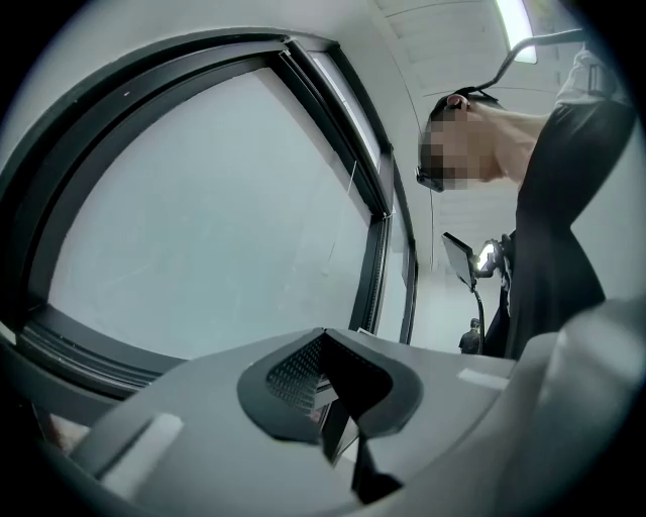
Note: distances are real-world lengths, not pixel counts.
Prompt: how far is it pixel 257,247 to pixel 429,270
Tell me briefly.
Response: The distance is about 152.6 inches.

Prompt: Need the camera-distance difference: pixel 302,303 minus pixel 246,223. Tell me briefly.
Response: Roughly 4.7 inches farther from the camera.

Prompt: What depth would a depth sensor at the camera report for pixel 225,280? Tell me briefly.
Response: Its depth is about 9.9 inches.

